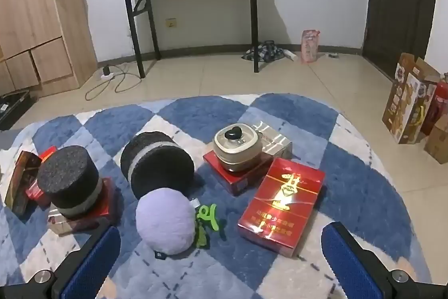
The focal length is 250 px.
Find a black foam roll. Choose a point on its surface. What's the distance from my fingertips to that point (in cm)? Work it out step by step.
Where the fingertips would meet: pixel (222, 222), depth ≈ 12.9 cm
Black foam roll: pixel (153, 162), depth ≈ 23.2 cm
Ahead = object depth − fingertip depth = 23.2 − 12.9 = 10.3 cm
Right of the fingertips ≈ -6.5 cm
Down from the fingertips ≈ -2.9 cm
Straight-line distance = √(ahead² + right² + down²) = √(10.3² + (-6.5)² + (-2.9)²) = 12.5 cm
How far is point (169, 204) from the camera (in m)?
0.221
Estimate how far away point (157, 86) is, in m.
1.597
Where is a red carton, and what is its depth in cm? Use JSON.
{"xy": [273, 222], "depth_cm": 21.3}
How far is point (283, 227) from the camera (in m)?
0.209
